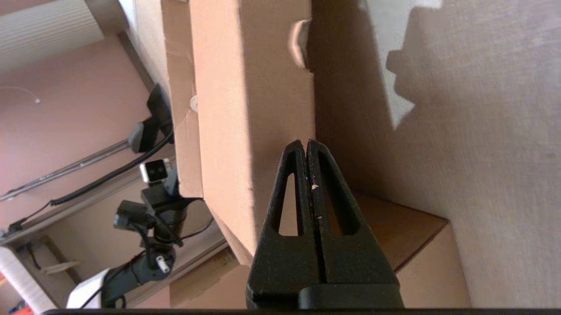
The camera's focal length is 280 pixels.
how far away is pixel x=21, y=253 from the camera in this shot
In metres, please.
1.01
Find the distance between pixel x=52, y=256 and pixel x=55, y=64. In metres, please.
0.86
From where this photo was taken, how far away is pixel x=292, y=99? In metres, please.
0.19
